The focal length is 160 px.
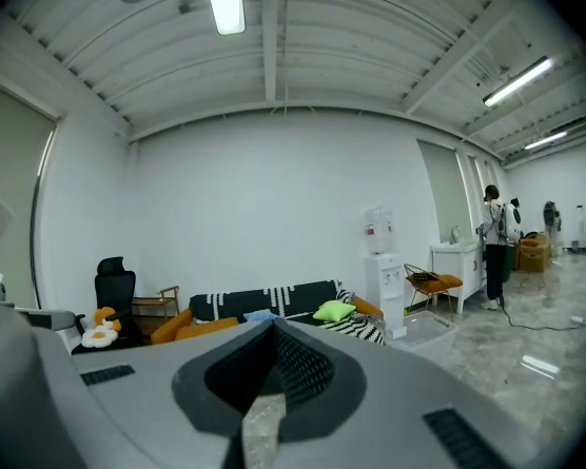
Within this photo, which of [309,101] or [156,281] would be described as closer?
[156,281]

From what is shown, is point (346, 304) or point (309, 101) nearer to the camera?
point (346, 304)

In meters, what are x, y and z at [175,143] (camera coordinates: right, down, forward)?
(-1.390, -1.126, 1.497)

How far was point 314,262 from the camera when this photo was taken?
1581mm

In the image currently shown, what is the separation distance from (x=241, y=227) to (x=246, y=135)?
1.061 m

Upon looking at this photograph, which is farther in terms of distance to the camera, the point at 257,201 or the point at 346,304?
the point at 257,201

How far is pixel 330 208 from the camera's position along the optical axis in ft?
5.412

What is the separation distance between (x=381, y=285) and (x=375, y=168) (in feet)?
4.382

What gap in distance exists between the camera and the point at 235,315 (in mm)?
1324

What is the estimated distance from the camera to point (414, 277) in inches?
54.28

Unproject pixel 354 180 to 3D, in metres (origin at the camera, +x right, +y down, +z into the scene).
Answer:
(0.695, -0.603, 1.714)

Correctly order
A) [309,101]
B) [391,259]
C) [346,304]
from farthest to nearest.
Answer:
[309,101] → [391,259] → [346,304]

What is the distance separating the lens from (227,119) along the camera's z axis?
1.596 metres

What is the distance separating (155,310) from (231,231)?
123.8 centimetres

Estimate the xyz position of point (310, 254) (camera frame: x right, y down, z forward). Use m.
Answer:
(0.175, 0.200, 1.583)

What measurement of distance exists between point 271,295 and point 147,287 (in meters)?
1.442

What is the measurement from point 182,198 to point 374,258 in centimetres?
205.2

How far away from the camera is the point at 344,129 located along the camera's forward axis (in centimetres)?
176.8

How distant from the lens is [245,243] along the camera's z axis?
4.964 feet

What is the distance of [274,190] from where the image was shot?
1.594 m

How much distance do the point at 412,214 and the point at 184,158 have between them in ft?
9.201

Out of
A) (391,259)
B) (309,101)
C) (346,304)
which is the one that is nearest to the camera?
(346,304)

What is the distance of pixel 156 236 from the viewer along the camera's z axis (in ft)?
4.573
